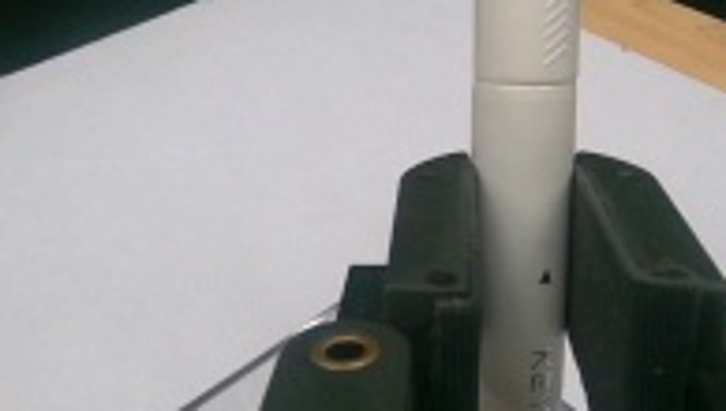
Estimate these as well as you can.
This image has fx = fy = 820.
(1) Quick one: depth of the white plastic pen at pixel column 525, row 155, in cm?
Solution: 8.7 centimeters
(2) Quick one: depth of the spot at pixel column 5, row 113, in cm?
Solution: 39.4 centimeters
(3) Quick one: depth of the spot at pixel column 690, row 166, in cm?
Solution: 34.1 centimeters
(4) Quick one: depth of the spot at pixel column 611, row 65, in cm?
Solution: 40.5 centimeters
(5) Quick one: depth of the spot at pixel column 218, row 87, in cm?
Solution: 40.4 centimeters
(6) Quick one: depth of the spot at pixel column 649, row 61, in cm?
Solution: 40.5 centimeters
